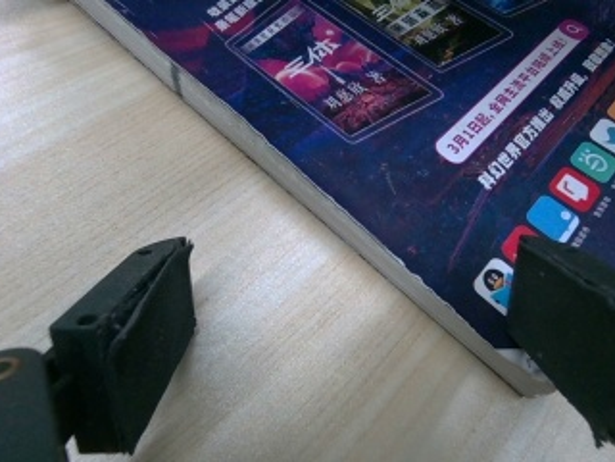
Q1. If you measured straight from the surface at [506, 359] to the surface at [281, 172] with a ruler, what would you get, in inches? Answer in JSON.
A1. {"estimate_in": 2.9}

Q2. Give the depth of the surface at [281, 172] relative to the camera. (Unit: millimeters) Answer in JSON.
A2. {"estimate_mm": 119}

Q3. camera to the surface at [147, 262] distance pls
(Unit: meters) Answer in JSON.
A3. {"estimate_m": 0.078}

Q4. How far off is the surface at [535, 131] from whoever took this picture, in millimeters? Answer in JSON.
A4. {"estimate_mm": 131}

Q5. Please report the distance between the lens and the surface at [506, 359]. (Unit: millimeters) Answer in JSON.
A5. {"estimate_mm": 93}

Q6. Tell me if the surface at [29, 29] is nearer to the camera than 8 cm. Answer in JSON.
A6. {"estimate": false}

